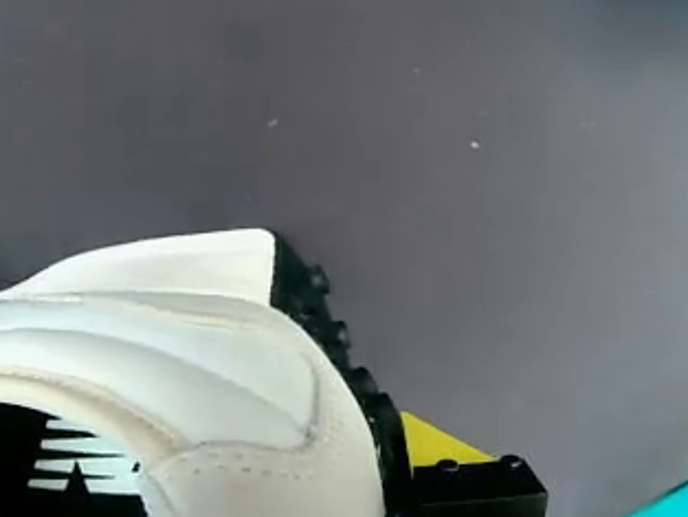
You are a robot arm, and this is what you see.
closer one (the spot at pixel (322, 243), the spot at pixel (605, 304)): spot at pixel (322, 243)
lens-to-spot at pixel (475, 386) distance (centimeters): 22.4
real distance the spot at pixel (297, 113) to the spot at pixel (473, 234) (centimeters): 9.3
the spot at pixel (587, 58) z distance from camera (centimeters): 18.6
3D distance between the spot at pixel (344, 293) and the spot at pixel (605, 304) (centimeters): 14.4
